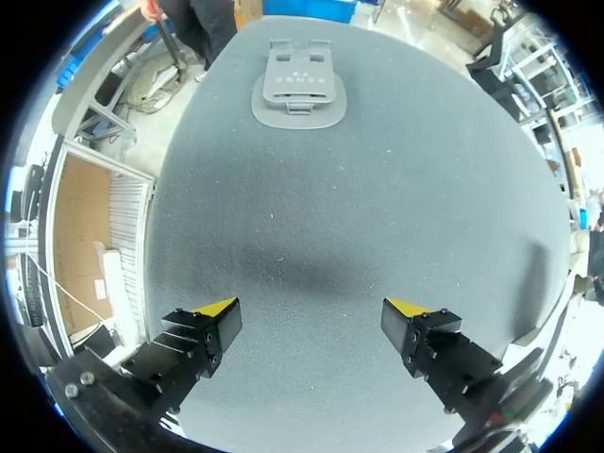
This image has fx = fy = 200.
Input: If I'm looking through this camera, how far away is the grey metal phone stand at column 301, row 87, in cm?
Output: 12.9 centimeters
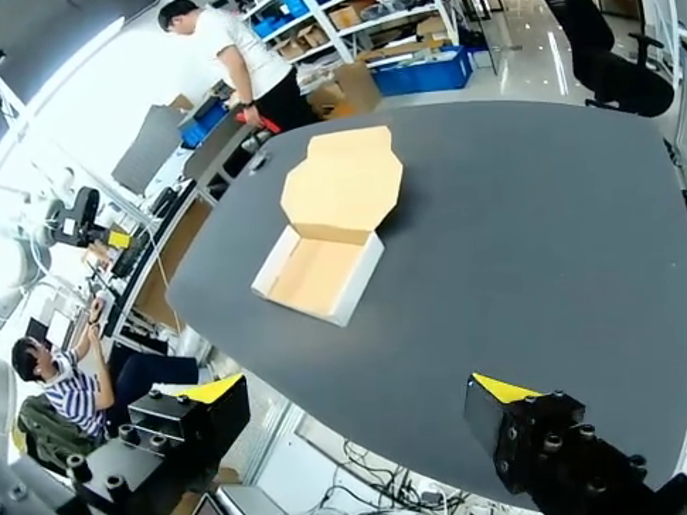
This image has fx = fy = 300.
Input: If I'm looking through this camera, how far away is point column 347, row 26, in cm?
Output: 229.4 centimeters
